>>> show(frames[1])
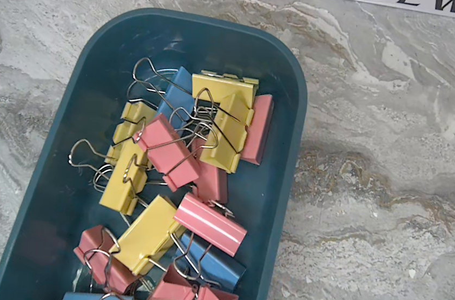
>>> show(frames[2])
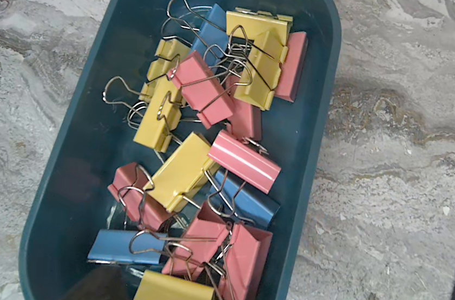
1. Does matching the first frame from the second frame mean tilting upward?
yes
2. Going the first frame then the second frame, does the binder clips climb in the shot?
yes
